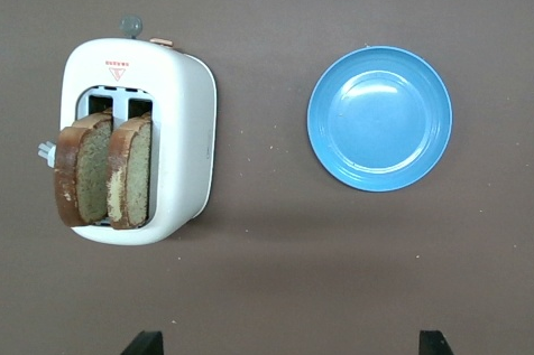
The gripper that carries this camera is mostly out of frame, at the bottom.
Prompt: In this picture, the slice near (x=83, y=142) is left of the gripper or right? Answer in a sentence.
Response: Horizontally, the slice near (x=83, y=142) is offset from the gripper to the left.

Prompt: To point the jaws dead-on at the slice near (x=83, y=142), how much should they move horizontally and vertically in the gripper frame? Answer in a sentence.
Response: In the tool frame, pointing the fingers straight at the slice near (x=83, y=142) calls for a shift of 210 millimetres left and 72 millimetres up.

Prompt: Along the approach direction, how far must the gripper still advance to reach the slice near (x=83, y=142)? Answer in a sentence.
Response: The slice near (x=83, y=142) lies ahead of the gripper tips, along the gripper axis, by 244 millimetres.

